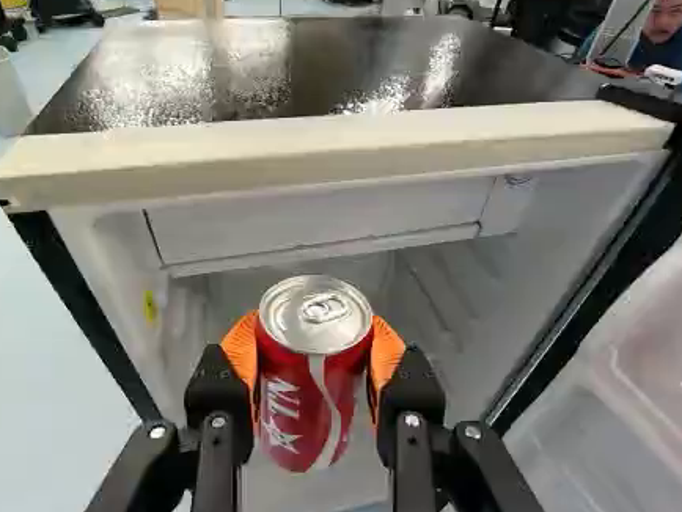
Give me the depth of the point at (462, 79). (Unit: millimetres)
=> 333
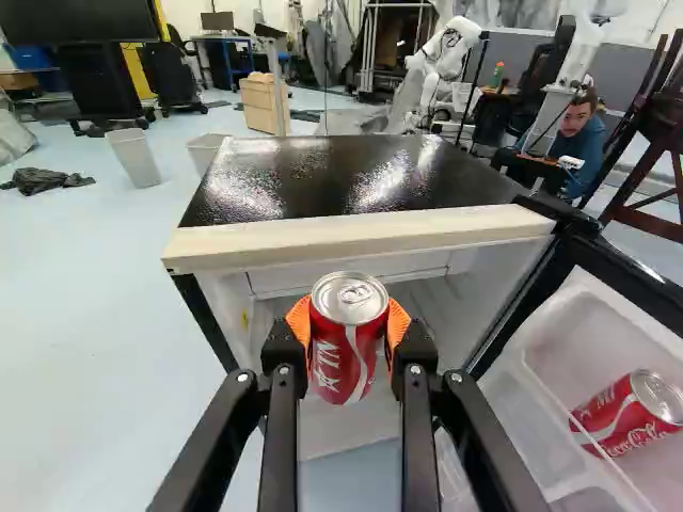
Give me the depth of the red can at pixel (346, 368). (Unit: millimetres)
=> 194
